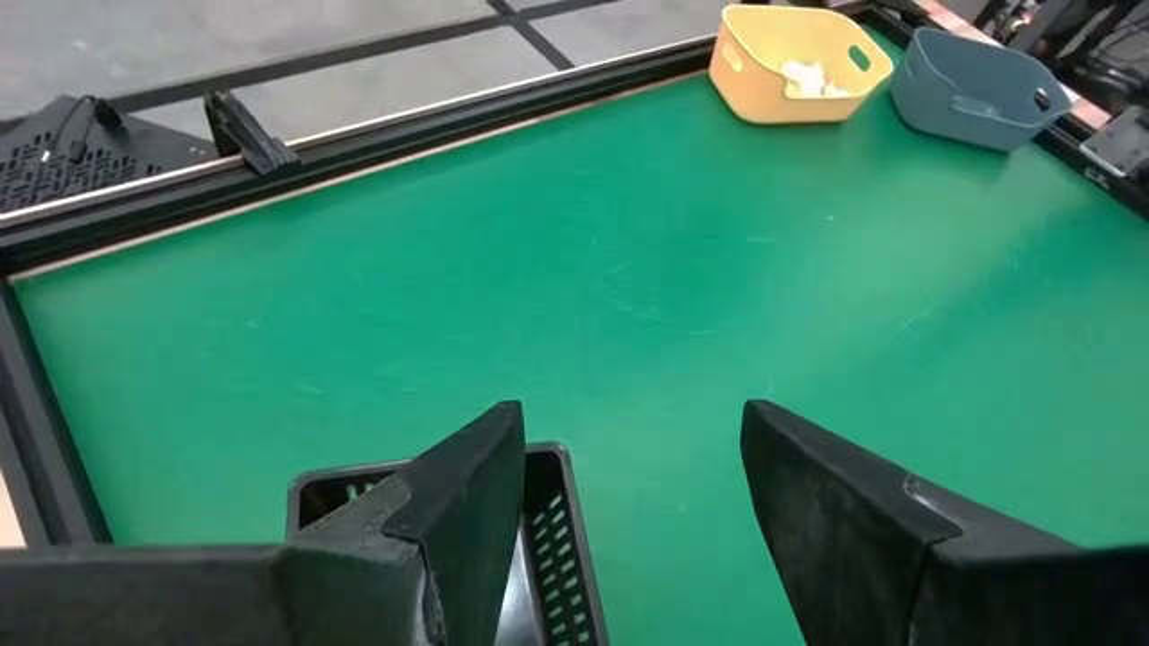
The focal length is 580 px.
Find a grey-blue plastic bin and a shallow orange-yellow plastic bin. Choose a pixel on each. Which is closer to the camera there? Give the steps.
Grey-blue plastic bin: at (1002, 88), depth ≈ 64.2 cm
Shallow orange-yellow plastic bin: at (767, 34), depth ≈ 56.5 cm
Comparison: 56.5 < 64.2
Closer to the camera: shallow orange-yellow plastic bin
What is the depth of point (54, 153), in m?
0.671
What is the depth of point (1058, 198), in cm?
59.0
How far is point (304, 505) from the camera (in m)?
0.231
